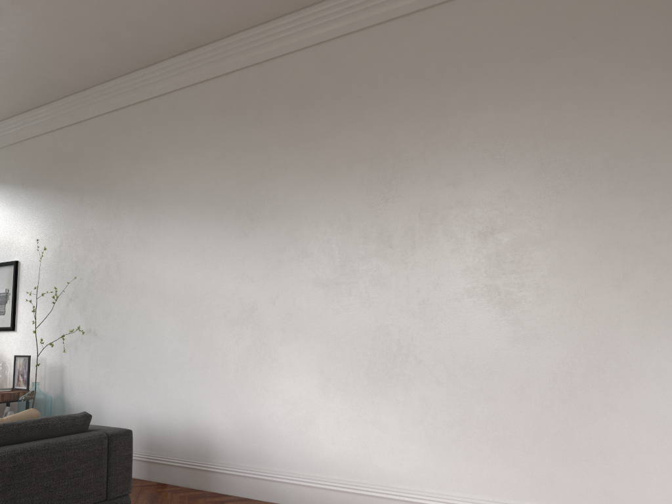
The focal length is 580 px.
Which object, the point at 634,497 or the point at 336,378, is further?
the point at 336,378

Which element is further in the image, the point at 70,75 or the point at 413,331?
the point at 70,75

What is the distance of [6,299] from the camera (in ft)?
22.4

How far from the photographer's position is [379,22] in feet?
14.6

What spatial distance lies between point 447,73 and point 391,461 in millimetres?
2763

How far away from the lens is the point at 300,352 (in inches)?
180

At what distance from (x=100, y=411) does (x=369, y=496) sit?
3070 millimetres

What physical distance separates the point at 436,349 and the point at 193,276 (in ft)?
7.91

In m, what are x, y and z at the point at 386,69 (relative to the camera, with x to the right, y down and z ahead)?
(0.38, -1.47, 4.38)

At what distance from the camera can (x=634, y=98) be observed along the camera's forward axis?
3461mm

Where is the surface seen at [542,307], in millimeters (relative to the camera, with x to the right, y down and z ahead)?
(1287, 267, 3628)

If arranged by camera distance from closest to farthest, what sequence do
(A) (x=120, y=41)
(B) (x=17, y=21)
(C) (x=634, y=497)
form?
1. (C) (x=634, y=497)
2. (B) (x=17, y=21)
3. (A) (x=120, y=41)

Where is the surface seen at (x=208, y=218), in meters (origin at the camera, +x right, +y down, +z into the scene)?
(-1.15, -0.41, 5.23)

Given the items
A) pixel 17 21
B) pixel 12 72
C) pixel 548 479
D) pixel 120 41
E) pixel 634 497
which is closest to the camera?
pixel 634 497

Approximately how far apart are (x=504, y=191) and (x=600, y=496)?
192cm

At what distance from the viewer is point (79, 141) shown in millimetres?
6384

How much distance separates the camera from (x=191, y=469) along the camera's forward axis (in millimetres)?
5043

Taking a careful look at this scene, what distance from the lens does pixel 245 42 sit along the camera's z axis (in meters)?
5.15

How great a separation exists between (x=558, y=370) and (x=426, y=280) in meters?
1.03

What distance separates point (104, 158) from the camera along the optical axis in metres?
6.12

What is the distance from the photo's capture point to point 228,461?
4849 millimetres

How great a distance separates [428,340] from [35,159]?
5300 millimetres

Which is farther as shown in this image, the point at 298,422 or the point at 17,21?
the point at 17,21
